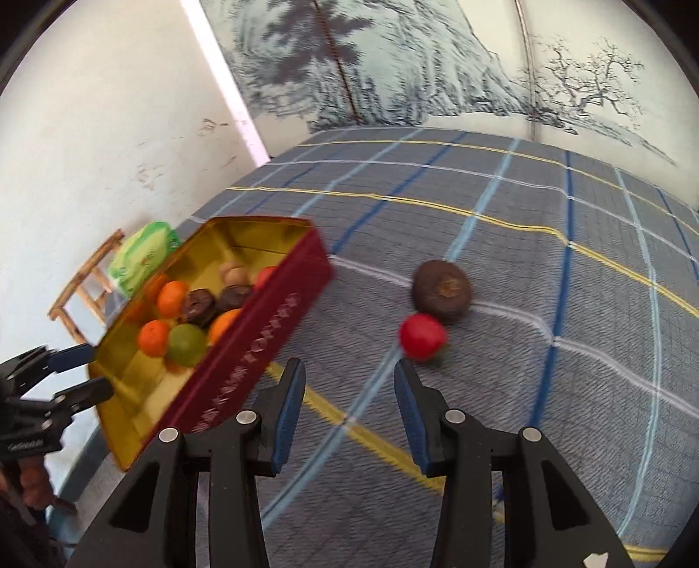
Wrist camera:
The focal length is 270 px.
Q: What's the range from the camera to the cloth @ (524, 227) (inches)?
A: About 8.2 inches
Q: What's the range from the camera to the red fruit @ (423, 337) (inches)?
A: About 5.7 inches
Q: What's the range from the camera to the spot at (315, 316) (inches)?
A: About 8.1 inches
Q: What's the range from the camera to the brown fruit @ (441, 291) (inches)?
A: About 6.2 inches
